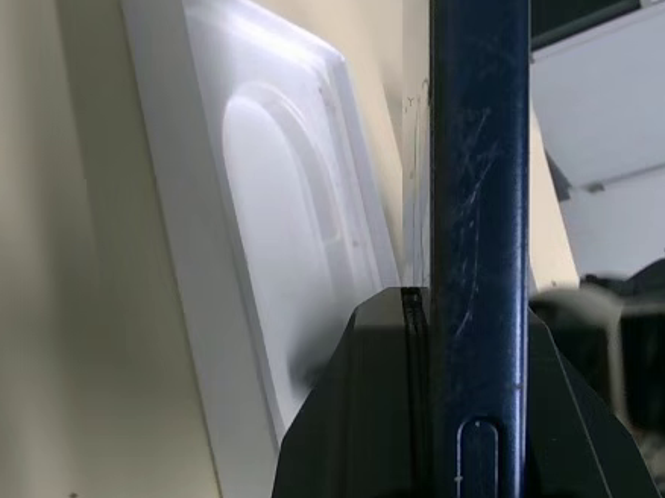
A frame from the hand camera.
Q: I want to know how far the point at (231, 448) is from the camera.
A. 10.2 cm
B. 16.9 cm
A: B
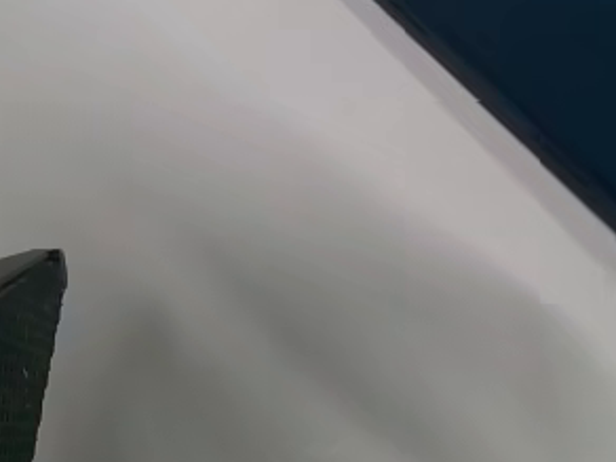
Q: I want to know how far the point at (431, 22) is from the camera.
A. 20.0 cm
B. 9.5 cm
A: A
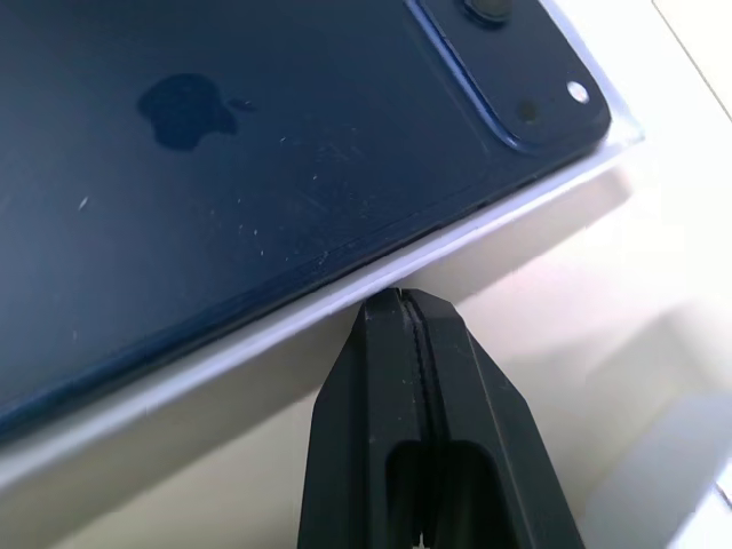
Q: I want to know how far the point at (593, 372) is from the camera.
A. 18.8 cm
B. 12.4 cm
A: B
